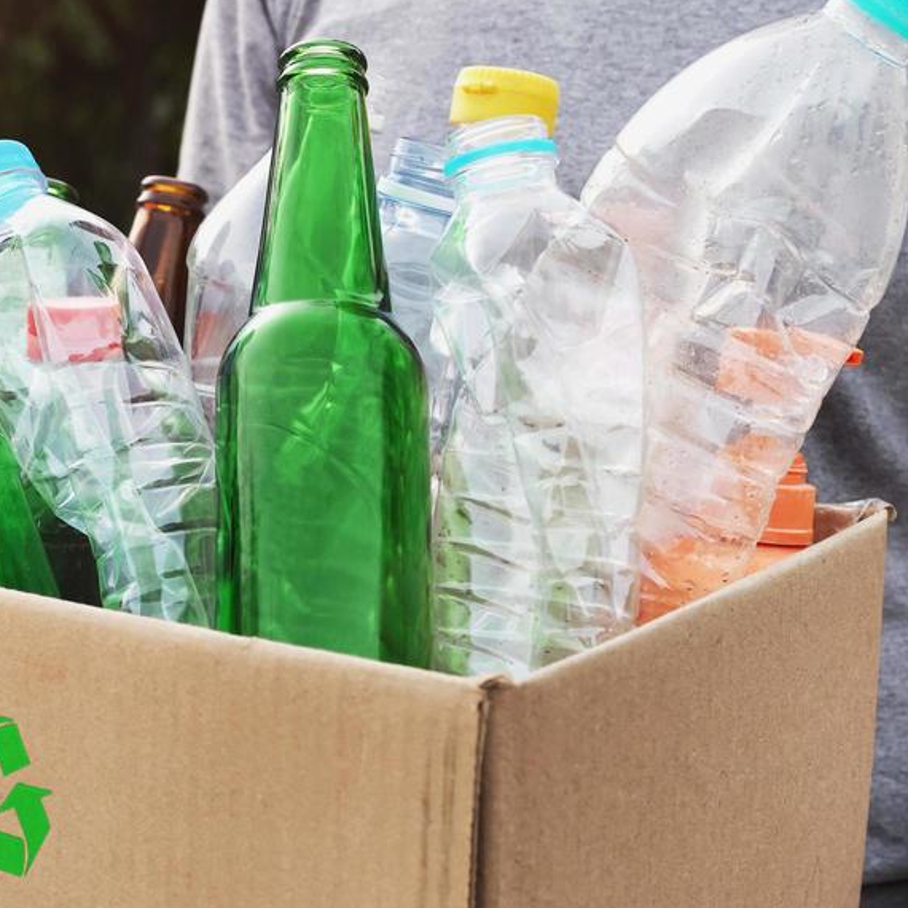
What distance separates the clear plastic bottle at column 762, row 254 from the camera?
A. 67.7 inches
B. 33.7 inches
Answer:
B
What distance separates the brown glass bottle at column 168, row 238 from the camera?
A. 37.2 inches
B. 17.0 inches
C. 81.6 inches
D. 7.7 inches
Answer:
A
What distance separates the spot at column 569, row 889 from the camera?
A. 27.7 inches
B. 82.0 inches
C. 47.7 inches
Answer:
A
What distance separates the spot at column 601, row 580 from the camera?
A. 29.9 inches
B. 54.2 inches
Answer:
A
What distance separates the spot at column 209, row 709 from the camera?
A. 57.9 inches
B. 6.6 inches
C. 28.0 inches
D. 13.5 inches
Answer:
C
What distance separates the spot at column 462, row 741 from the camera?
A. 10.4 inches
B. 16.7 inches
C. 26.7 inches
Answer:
C
